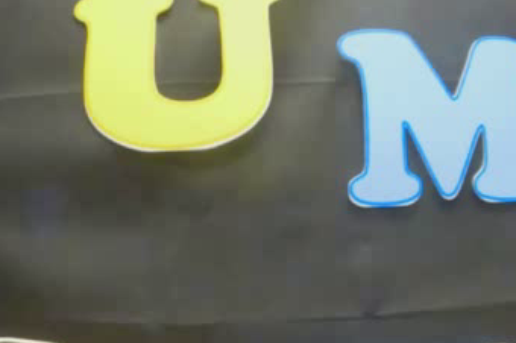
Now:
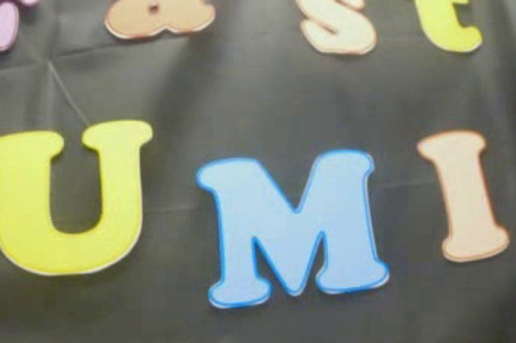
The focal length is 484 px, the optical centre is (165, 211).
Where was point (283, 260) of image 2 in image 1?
[436, 154]
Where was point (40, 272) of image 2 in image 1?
[139, 148]
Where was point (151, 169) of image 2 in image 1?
[281, 32]
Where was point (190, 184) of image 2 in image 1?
[328, 54]
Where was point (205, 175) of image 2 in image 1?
[347, 44]
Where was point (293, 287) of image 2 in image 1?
[447, 189]
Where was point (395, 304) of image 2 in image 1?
out of view
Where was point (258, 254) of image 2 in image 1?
[409, 143]
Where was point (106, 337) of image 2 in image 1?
[219, 238]
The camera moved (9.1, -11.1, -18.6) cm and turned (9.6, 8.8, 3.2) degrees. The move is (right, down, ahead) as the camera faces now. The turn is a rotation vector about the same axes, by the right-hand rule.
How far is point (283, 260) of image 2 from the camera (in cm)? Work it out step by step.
Same point in image 1: (436, 154)
Lens distortion: too large to triangulate
Depth by eye: about 94.0 cm
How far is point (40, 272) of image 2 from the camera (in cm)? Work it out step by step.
Same point in image 1: (139, 148)
Lens distortion: too large to triangulate
Depth by eye: about 93.6 cm
